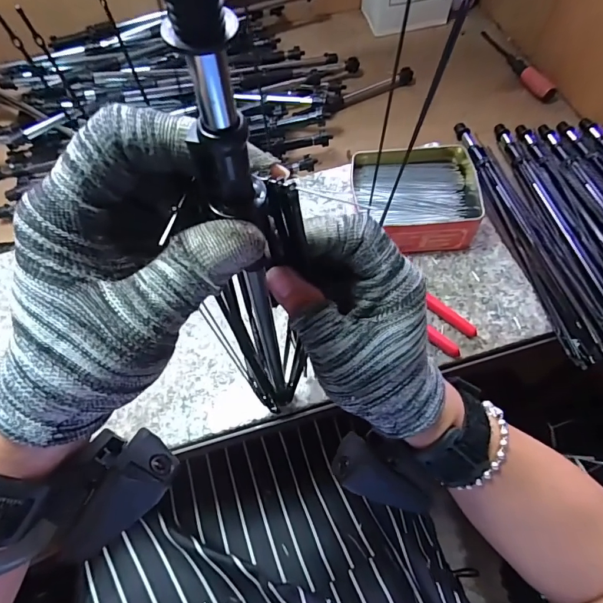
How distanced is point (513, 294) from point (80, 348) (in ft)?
1.285

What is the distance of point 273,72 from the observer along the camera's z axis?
54.3cm

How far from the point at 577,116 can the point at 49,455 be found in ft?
2.173

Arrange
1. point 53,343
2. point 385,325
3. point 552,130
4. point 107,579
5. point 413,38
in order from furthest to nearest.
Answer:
point 413,38, point 552,130, point 107,579, point 385,325, point 53,343

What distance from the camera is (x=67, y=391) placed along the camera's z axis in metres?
0.144

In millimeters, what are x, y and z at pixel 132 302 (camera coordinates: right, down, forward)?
(-54, 0, 138)

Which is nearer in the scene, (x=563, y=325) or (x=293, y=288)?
(x=293, y=288)

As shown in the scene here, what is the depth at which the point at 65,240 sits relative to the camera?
135 mm

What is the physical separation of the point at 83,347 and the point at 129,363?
0.049ft

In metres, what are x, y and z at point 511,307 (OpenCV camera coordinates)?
(0.201, 0.005, 0.410)

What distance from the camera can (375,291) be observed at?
200mm

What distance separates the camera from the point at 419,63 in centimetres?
61.4

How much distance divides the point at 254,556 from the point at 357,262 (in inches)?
16.24

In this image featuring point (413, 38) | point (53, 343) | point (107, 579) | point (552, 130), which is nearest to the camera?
point (53, 343)

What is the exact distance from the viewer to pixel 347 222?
192mm

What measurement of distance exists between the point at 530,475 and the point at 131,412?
0.314 meters

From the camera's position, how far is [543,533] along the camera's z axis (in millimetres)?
257

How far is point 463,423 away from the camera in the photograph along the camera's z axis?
0.238m

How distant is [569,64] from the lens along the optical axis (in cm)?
55.5

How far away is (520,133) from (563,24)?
0.156 metres

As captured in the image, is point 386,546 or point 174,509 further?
point 174,509

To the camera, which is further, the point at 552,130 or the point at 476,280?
the point at 552,130

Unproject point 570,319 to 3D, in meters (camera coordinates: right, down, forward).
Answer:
(0.244, 0.016, 0.388)
